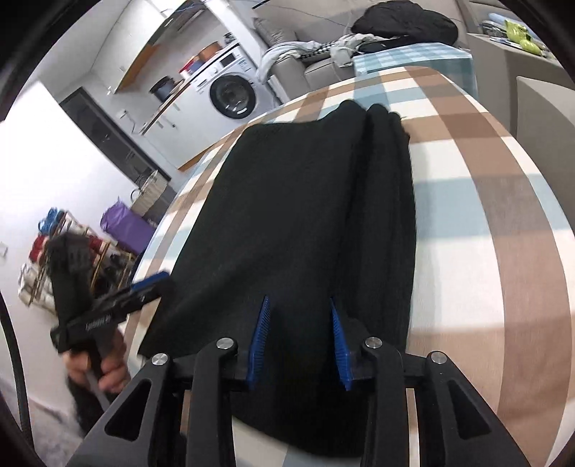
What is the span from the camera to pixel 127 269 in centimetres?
129.8

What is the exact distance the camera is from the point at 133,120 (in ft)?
6.731

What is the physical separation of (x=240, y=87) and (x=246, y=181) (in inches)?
78.84

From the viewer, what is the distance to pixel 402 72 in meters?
0.342

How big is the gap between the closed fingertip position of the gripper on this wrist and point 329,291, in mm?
21

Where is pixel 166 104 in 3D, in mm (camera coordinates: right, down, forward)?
(-1522, -1666, 1809)

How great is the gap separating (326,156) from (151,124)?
309.7 cm

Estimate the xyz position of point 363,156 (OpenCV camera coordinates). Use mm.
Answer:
(62, -85, 187)

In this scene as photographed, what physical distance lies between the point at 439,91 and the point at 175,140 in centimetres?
290.9

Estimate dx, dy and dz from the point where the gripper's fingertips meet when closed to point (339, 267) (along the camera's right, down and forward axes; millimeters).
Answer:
(26, -24, 11)

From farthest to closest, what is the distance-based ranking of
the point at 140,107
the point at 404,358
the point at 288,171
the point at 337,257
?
the point at 140,107, the point at 288,171, the point at 337,257, the point at 404,358

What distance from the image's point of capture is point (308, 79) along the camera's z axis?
1327mm

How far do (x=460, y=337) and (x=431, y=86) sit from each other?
1.350 ft

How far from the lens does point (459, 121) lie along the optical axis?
0.189 metres

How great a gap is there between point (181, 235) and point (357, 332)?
1.155 ft

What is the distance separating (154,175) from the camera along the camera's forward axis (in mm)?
1404

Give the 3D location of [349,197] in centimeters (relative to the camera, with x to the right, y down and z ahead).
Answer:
(4.0, -3.8, 16.2)

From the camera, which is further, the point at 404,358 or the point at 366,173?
the point at 366,173

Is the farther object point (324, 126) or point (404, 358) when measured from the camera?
point (324, 126)

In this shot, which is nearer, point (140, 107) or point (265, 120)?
point (265, 120)

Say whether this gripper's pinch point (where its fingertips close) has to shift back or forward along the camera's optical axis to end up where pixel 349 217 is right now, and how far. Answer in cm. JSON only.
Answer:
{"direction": "forward", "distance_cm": 2.9}

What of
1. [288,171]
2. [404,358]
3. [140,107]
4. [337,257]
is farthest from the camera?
[140,107]

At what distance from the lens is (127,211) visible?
1333 millimetres

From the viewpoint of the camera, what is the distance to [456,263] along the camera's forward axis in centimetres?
12.6

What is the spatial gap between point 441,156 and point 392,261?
143 millimetres

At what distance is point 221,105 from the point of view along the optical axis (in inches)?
68.02

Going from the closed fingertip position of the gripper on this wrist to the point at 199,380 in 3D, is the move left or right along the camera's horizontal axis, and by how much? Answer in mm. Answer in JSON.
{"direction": "left", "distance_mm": 31}
